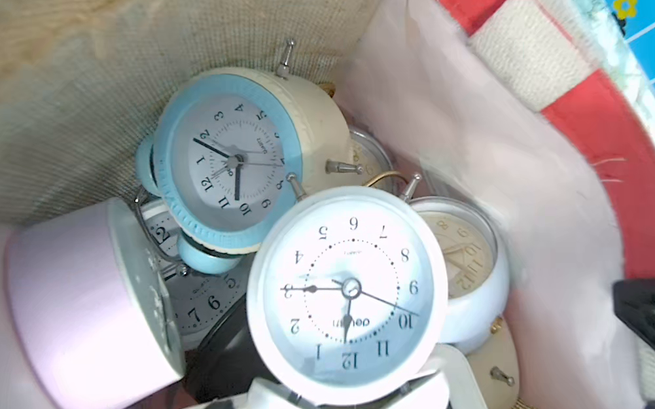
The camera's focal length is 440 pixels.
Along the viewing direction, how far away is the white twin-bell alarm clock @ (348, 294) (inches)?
roughly 7.5in
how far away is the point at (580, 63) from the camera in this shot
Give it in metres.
roughly 0.136m
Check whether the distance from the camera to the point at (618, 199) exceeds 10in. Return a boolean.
false
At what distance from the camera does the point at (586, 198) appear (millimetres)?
roughly 169mm
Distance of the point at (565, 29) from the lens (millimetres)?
roughly 133mm
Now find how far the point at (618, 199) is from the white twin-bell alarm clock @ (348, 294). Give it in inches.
roughly 4.6in
